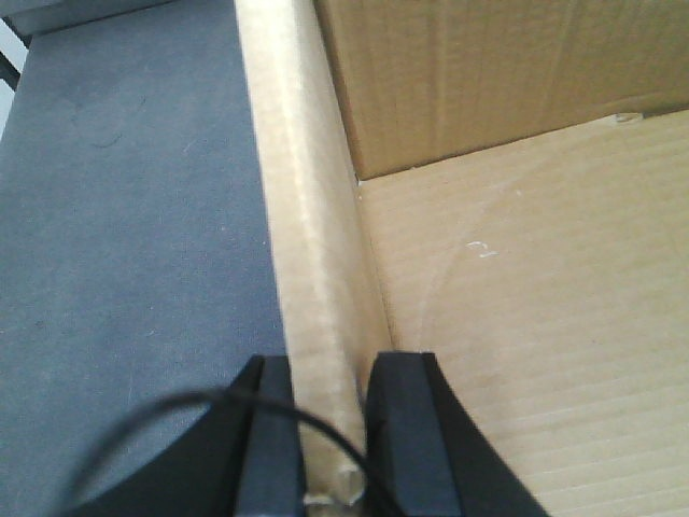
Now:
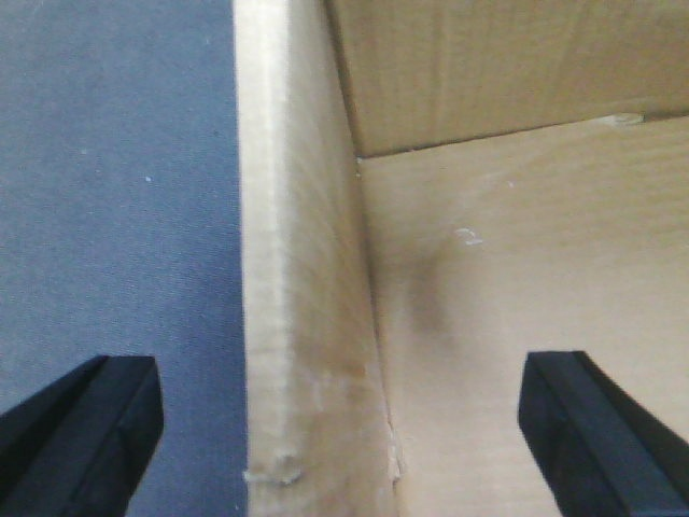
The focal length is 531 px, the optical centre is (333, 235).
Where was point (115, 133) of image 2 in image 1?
[147, 242]
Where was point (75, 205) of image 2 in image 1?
[110, 298]
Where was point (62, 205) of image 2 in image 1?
[99, 297]
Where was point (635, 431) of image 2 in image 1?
on the gripper
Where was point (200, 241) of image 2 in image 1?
[209, 332]
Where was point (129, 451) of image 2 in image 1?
on the gripper
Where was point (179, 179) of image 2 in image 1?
[195, 281]
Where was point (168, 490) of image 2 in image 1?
out of view
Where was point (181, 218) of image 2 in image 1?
[195, 312]
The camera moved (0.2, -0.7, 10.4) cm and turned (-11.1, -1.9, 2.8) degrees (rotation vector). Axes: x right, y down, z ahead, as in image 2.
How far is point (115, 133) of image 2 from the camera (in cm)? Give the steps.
In image 1: (147, 242)
Lens distortion: small
With the camera's turn undone = (147, 242) rotated by (11.1, 1.9, -2.8) degrees = (162, 147)
Disparity in x = 162 - 115 = 47 px
Pixels from centre = 162 - 333 = -171 px
Depth = (focal length · move right - pixels from centre · move ahead) / disparity = (531 · 0.2 - (-171) · 10.4) / 47 = (106.2 - (-1778.4)) / 47 = 1884.6 / 47 = 40.1 cm
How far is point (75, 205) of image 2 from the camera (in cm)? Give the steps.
In image 1: (110, 298)
Lens distortion: small
With the camera's turn undone = (110, 298) rotated by (11.1, 1.9, -2.8) degrees = (132, 205)
Disparity in x = 132 - 75 = 57 px
Pixels from centre = 132 - 333 = -201 px
Depth = (focal length · move right - pixels from centre · move ahead) / disparity = (531 · 0.2 - (-201) · 10.4) / 57 = (106.2 - (-2090.4)) / 57 = 2196.6 / 57 = 38.5 cm
